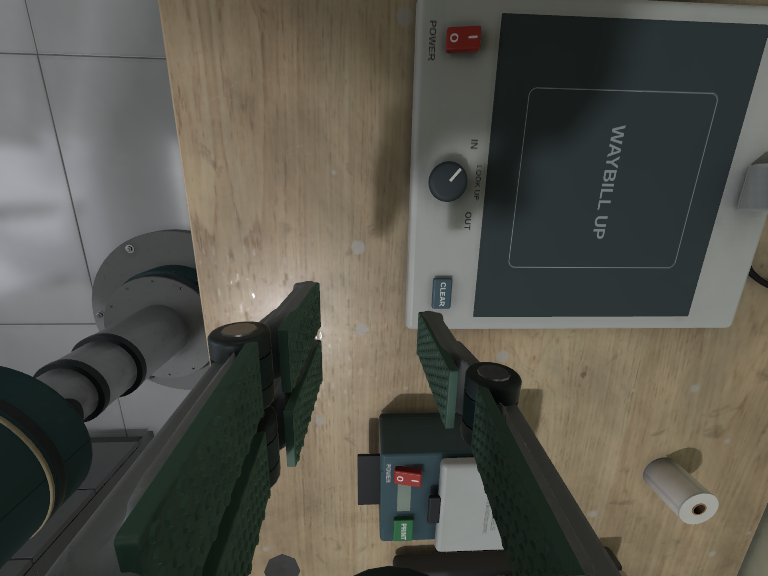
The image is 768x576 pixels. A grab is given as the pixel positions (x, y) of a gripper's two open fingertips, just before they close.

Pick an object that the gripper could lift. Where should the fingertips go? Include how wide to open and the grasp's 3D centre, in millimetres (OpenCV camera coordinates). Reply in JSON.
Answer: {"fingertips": [[652, 502], [698, 469]], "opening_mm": 66, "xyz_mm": [347, 236, 404]}

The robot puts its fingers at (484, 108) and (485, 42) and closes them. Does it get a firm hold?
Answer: No

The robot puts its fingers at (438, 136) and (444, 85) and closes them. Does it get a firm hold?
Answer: No

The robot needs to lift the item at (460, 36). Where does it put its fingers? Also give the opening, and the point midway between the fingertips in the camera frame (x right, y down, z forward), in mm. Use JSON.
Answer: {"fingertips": [[459, 69], [463, 11]], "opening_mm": 38, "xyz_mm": [60, -191, 263]}

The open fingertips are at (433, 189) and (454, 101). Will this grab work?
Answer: No

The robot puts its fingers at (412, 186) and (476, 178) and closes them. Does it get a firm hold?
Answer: Yes

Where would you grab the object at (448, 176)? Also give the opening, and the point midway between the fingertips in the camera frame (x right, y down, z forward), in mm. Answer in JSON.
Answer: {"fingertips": [[443, 149], [444, 214]], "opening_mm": 53, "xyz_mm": [51, -90, 289]}

